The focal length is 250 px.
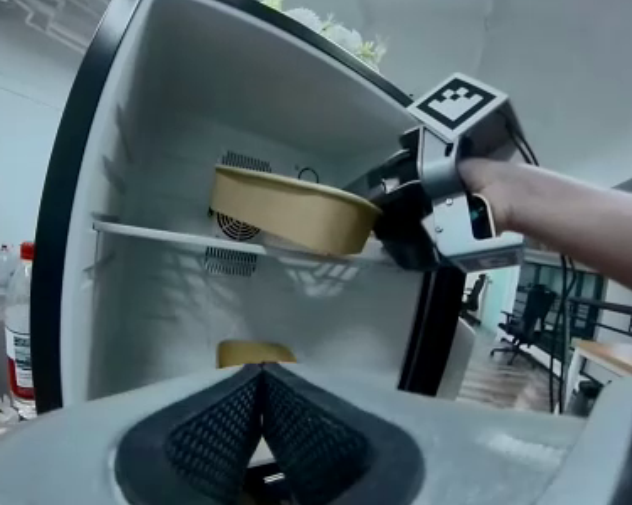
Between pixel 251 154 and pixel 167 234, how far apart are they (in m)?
0.267

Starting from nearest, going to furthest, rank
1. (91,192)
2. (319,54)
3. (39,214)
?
(39,214) < (91,192) < (319,54)

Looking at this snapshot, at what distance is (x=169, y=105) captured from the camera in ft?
0.930

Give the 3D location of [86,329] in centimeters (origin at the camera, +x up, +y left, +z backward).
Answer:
(-6.5, 17.6, -14.6)

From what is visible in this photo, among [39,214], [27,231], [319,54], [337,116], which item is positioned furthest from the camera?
[27,231]

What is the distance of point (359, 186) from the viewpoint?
9.65 inches

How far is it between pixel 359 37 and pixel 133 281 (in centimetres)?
46.8

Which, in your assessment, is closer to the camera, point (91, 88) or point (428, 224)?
point (91, 88)

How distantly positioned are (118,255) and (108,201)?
0.141 metres

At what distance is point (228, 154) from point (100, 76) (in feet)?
0.878

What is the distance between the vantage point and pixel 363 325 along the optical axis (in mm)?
400

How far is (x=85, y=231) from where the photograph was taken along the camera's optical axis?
123 mm

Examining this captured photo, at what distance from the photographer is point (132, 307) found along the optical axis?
0.302m

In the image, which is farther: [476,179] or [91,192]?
[476,179]

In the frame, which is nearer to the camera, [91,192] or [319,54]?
[91,192]

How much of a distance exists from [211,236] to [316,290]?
8.99 inches

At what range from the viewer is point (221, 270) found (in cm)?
38.6

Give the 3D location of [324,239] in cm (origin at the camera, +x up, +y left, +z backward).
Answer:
(1.0, -0.7, -20.7)

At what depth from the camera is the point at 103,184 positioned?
5.62 inches

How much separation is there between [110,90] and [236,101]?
19.9 cm

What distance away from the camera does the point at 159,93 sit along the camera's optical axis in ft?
0.797

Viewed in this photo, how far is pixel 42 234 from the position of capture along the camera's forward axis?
0.099 metres

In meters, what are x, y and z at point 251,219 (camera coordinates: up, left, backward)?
(0.029, 0.056, -0.218)
